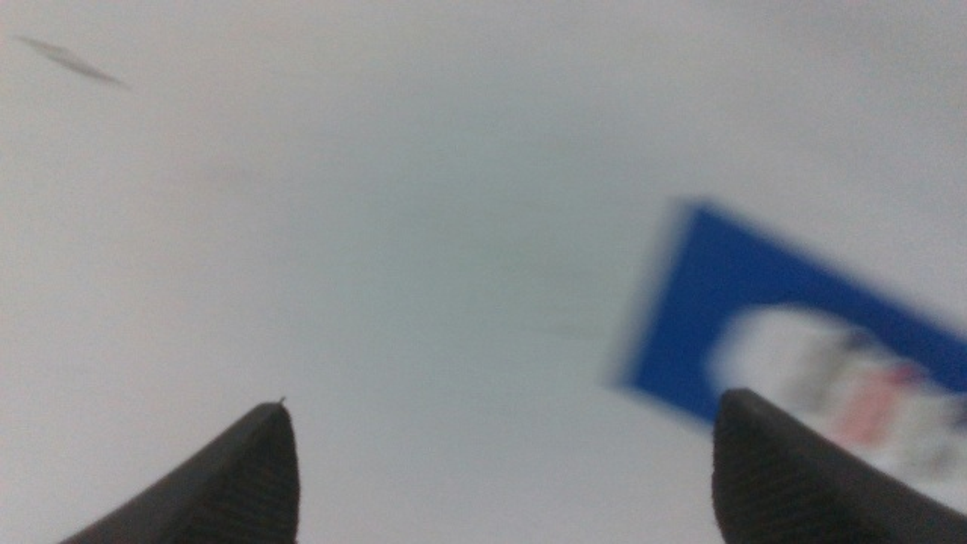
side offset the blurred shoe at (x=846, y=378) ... right by 16.0 cm
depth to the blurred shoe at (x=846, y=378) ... 31.1 cm
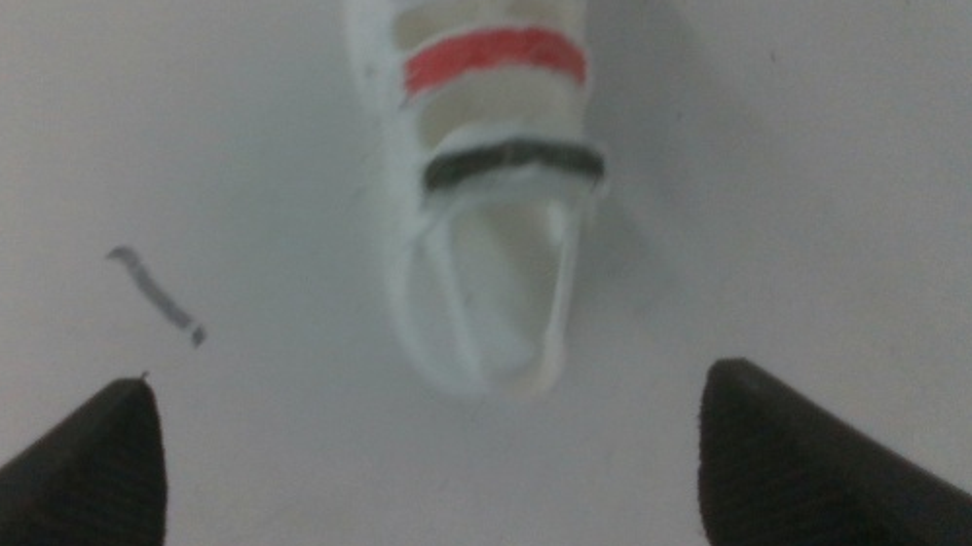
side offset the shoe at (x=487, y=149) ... right by 1.3 cm
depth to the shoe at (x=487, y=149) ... 18.9 cm
